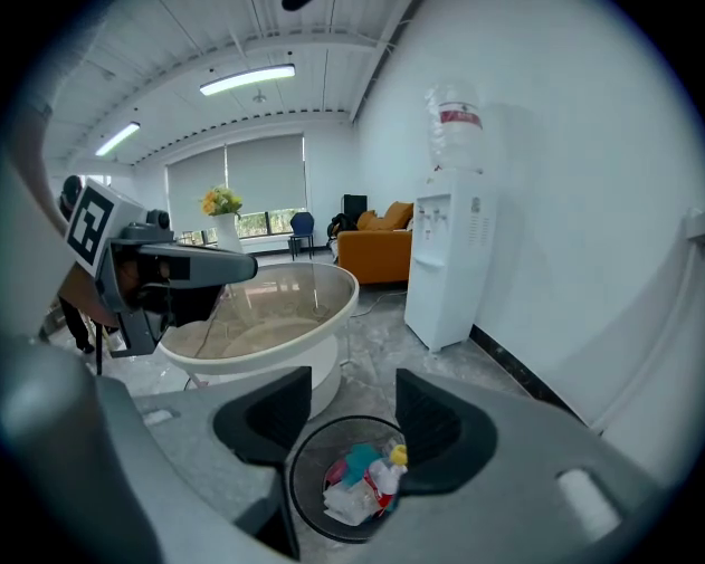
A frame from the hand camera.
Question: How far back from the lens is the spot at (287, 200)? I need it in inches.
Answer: Estimated at 129 in.

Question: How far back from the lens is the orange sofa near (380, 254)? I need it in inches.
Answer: Estimated at 50 in.

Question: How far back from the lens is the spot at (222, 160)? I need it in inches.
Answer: Estimated at 102 in.

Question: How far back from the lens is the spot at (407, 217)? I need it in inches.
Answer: Estimated at 53 in.

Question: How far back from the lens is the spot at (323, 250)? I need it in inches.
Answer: Estimated at 143 in.

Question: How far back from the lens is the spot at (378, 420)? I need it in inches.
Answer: Estimated at 19 in.

